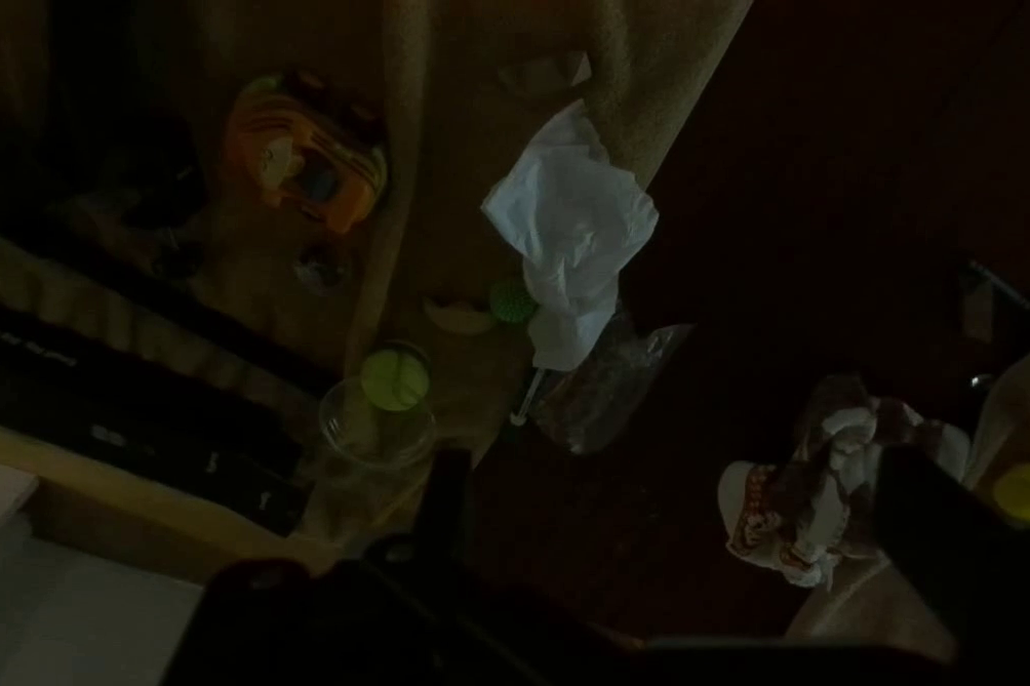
> the yellow-green ball located at [395, 378] broader than 9.9 cm
nope
> Let me know the depth of the white crumpled sheet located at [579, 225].
57.0 cm
> What's the length of the vector from the long black box located at [80, 378] to the yellow-green ball located at [395, 378]?
29.2 cm
> Which one is closer to the lens, the long black box or the orange toy, in this image?
the orange toy
> what is distance of the yellow-green ball located at [395, 378] to the camera
64.7 cm
